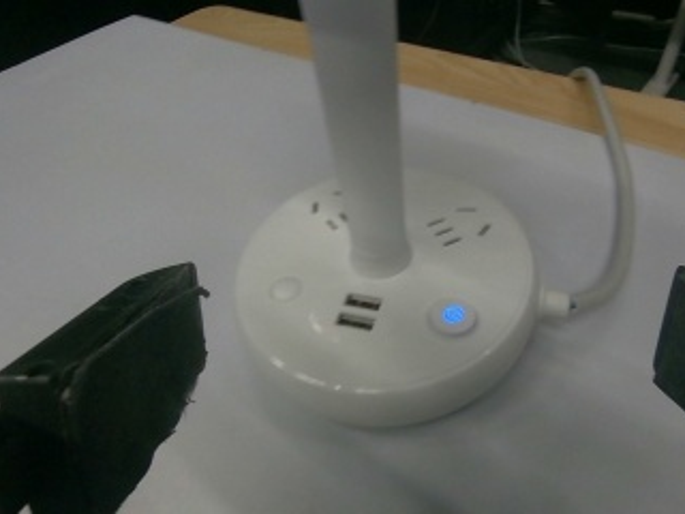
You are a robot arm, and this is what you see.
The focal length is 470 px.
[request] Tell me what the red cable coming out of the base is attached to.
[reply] The cable coming out of the base is white, not red, and it attaches to the base's right side.
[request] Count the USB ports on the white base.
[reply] There are two USB ports on the base.
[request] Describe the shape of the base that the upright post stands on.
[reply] Round, like a thick disc
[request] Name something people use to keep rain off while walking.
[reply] An umbrella
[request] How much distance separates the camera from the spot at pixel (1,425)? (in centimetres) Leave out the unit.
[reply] 5.9
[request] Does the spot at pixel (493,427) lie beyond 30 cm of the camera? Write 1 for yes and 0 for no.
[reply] 0
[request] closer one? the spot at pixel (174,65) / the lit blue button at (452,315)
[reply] lit blue button at (452,315)
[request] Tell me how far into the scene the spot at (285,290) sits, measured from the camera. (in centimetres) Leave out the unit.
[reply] 17.5
